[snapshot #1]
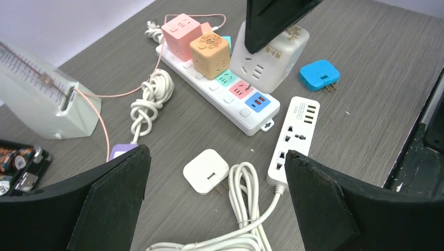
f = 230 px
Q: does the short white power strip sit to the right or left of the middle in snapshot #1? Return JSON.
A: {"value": "right"}
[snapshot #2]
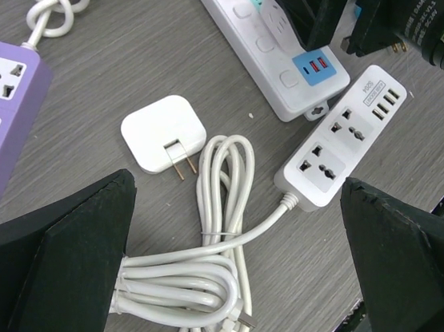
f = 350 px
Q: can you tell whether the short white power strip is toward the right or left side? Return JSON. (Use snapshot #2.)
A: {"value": "right"}
